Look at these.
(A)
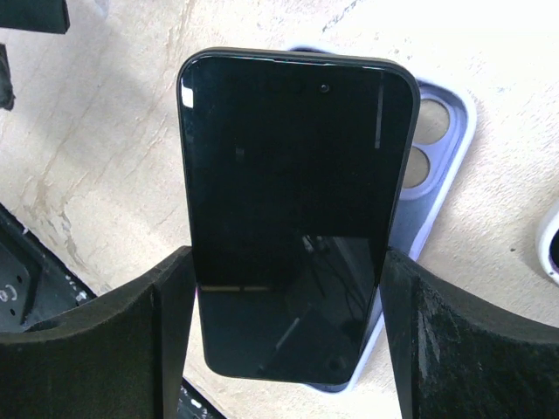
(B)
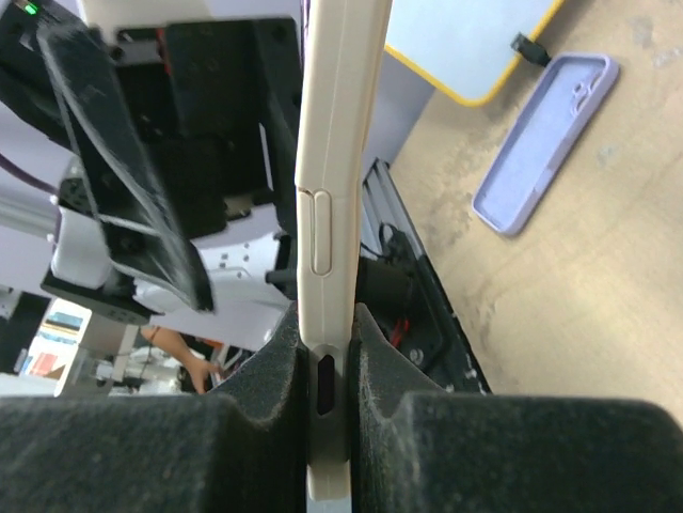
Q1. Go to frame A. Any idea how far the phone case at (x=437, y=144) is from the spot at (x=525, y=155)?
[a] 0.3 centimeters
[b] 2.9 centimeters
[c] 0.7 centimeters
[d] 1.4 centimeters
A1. b

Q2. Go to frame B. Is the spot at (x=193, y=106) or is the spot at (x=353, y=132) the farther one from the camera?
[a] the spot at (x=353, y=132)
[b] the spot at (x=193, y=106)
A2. b

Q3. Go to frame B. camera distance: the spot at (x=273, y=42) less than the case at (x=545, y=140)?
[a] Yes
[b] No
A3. a

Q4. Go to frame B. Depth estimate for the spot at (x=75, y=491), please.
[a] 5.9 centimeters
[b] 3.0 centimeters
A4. b

